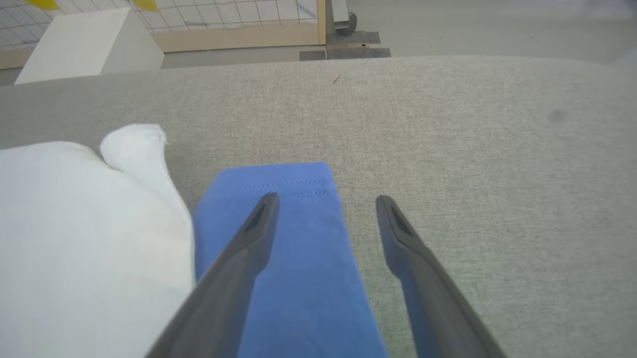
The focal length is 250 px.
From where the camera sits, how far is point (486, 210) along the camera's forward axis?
13.4 centimetres

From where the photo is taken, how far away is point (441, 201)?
13.7 cm

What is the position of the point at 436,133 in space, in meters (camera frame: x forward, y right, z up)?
(0.158, 0.076, 0.029)

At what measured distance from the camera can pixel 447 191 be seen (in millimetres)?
139

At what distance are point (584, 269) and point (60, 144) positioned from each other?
30.6 centimetres

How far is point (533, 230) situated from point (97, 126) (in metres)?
0.28

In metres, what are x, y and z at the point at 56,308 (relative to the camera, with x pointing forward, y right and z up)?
(0.115, -0.131, -0.065)

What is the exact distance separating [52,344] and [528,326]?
0.747 feet

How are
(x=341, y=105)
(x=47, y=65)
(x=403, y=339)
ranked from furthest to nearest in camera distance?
(x=47, y=65) → (x=341, y=105) → (x=403, y=339)

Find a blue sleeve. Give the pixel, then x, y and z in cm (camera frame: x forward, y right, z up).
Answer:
(303, 233), at (12.1, -0.7, -2.7)

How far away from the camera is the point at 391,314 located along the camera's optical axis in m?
0.11

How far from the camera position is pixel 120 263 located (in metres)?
0.12

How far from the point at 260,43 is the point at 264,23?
0.200 ft

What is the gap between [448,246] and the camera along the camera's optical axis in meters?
0.13

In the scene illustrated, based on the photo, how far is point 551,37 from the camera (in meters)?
0.68

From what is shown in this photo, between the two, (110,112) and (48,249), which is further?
(110,112)

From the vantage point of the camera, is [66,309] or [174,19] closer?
[66,309]

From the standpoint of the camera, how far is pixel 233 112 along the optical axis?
6.70 inches
